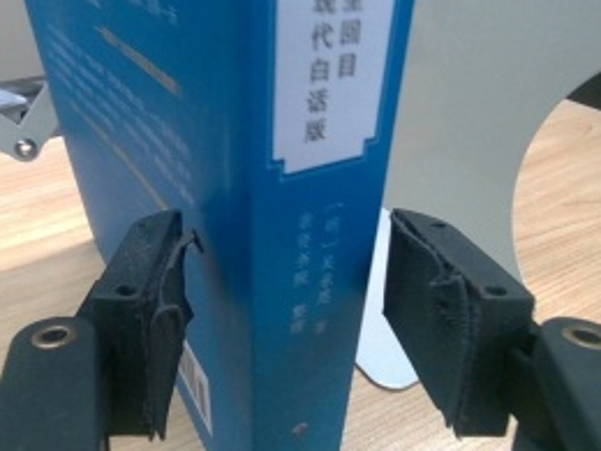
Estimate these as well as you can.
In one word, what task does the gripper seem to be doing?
Grasping

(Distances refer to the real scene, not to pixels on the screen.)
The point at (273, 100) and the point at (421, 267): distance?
roughly 4 cm

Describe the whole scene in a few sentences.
Two black gripper fingers are positioned on either side of a blue item with Chinese writing on it, which stands upright on a light wood-grain surface. Behind it is a pale, smooth object with a curved edge, and part of a metallic piece shows at the left.

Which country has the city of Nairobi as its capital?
Nairobi is the capital of Kenya.

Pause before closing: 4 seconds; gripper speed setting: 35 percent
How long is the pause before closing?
The pause before closing is 4 seconds.

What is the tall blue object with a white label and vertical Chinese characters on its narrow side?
It looks like a thick book or a boxed book set, with the title printed on its spine.

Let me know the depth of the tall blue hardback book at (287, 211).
roughly 7 cm

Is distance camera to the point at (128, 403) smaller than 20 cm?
yep

